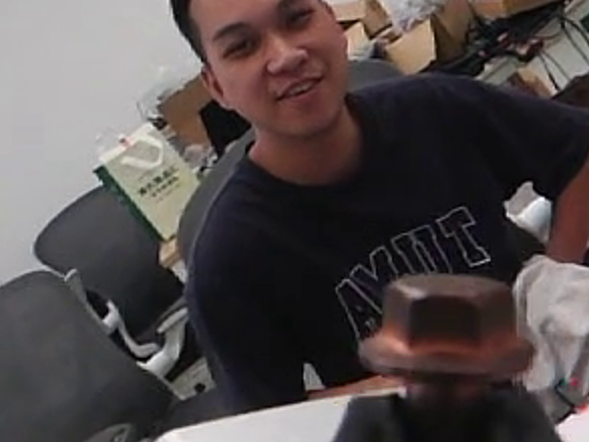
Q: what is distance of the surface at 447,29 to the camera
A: Estimated at 7.6 feet.
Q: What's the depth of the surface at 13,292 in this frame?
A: Approximately 9.2 feet.
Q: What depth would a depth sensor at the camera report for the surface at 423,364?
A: Looks like 0.3 feet.
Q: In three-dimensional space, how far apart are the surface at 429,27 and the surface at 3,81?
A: Close to 6.4 feet.
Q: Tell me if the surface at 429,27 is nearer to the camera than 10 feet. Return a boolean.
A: true
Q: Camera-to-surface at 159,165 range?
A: I'd say 9.8 feet.
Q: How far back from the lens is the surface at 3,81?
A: Approximately 12.2 feet.
